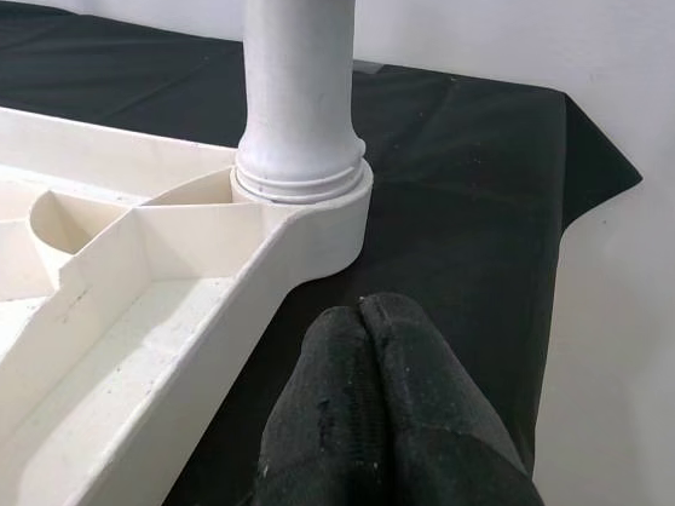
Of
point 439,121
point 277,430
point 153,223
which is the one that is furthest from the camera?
point 439,121

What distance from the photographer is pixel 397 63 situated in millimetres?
493

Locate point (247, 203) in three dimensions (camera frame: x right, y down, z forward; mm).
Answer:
(-41, -22, 223)

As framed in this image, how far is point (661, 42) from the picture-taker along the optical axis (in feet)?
1.31

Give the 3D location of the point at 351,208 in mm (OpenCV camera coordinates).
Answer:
(6, -21, 232)

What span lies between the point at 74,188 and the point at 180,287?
0.11 metres

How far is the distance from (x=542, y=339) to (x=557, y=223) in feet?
0.33

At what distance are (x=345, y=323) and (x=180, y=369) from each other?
8.4 cm

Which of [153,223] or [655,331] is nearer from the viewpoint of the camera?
[153,223]

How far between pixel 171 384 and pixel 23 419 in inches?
2.95

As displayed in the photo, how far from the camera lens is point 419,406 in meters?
0.06

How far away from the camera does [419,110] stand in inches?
16.57

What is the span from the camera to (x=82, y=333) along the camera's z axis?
19.9 cm

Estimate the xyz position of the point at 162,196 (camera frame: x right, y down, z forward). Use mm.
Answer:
(-86, -28, 241)

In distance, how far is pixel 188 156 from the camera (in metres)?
0.26

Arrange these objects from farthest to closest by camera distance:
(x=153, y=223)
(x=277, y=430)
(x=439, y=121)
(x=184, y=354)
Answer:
(x=439, y=121) → (x=153, y=223) → (x=184, y=354) → (x=277, y=430)

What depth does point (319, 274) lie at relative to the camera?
23.9 centimetres

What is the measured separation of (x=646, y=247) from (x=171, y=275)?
1.493ft

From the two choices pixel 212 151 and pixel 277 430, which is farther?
pixel 212 151

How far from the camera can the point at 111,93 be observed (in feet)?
1.44

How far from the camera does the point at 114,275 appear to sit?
214 millimetres

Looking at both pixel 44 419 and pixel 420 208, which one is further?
pixel 420 208

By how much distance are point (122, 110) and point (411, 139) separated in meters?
0.24
